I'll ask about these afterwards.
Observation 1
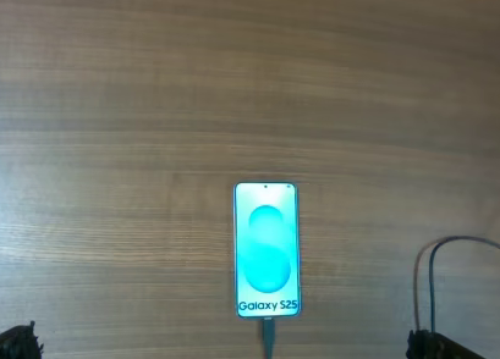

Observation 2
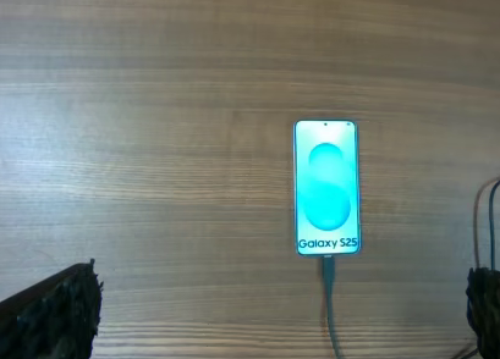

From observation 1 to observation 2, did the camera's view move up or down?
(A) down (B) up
A
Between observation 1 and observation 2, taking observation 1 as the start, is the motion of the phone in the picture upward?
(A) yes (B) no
A
